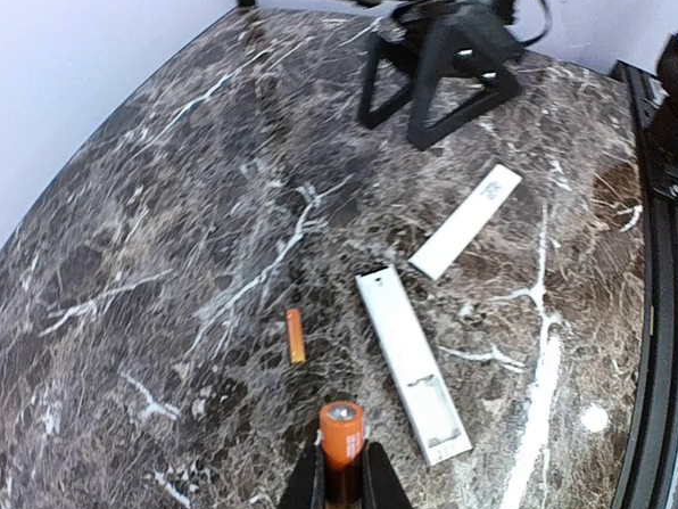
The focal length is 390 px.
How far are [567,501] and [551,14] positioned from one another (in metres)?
0.657

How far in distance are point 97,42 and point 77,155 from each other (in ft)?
0.578

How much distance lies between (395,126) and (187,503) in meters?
0.412

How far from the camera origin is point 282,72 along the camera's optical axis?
0.490 m

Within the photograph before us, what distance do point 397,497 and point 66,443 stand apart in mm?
339

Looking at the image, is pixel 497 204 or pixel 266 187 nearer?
pixel 497 204

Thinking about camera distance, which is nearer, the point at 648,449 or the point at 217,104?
the point at 648,449

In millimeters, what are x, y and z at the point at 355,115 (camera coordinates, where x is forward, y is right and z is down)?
(429, 19, -159)

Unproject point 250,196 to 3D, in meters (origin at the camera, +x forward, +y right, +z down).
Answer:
(0.379, -0.087, -0.058)

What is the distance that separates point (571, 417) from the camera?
24.5 centimetres

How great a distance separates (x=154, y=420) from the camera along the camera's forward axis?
270 mm

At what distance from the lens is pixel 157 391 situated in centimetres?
28.3

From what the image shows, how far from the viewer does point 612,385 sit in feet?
0.828

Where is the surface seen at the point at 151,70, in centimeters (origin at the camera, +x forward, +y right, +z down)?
(56.2, -31.8, -31.4)

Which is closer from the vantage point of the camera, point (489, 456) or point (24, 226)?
point (489, 456)

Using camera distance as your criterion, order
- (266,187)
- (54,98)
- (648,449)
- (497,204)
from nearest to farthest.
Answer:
(648,449)
(497,204)
(266,187)
(54,98)

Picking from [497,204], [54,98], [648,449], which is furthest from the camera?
[54,98]

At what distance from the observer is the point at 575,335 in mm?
278

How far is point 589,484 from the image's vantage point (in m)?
0.216

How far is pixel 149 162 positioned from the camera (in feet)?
1.386

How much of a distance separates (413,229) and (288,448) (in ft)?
0.689

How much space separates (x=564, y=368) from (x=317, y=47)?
0.514 metres

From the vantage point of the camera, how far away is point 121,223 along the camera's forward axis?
377 mm
